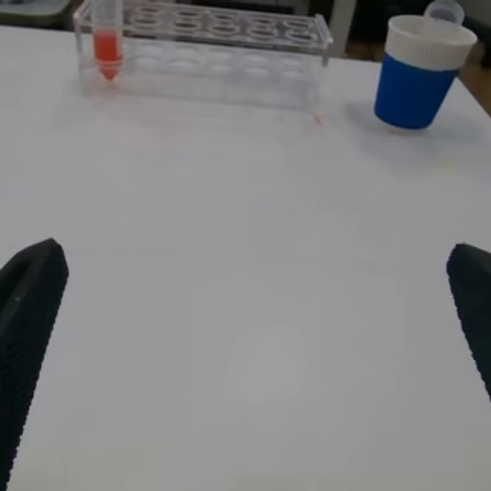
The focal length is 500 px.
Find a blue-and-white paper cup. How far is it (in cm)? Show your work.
Position in the image: (426, 58)
Opposite edges: (382, 65), (452, 83)
Apparent span = √((452 − 382)² + (83 − 65)²) = 72 px
True span ≈ 6.4 cm
Distance = focal length × true span ÷ apparent span = 500 × 6.4 ÷ 72 = 44.4 cm
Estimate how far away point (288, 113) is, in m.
0.506
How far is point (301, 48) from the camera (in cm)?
46.5
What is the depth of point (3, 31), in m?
0.604
